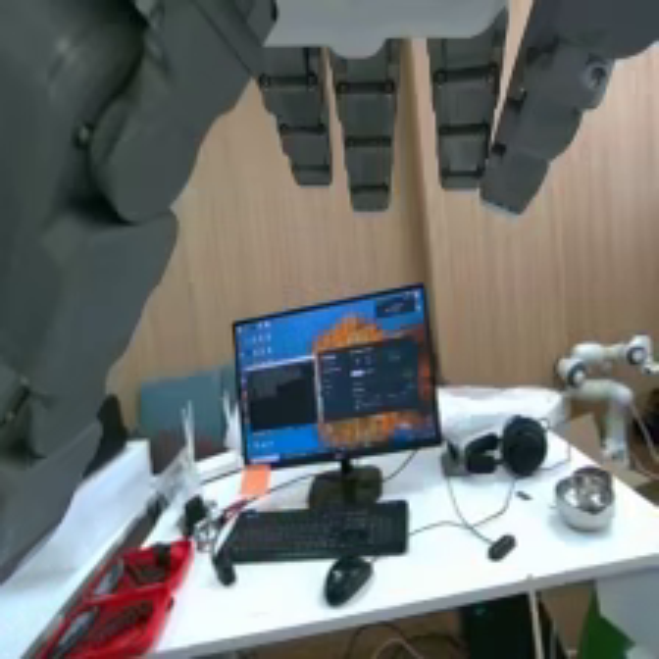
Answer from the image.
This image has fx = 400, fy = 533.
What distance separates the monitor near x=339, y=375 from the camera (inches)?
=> 43.4
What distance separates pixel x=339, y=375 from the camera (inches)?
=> 43.4
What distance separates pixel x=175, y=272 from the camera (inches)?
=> 107.3
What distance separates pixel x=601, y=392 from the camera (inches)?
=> 98.0
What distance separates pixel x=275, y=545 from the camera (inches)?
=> 36.7
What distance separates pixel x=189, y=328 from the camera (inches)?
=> 108.9
